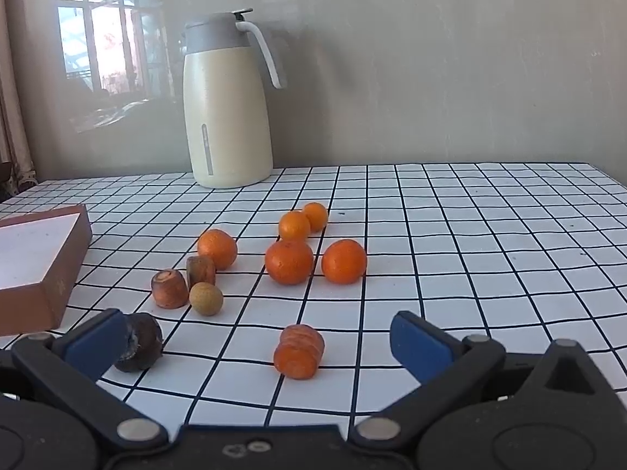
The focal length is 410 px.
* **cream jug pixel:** [228, 109]
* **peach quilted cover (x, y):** no peach quilted cover in this image
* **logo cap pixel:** no logo cap visible
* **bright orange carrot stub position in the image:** [299, 352]
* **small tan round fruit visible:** yes
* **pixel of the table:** [516, 240]
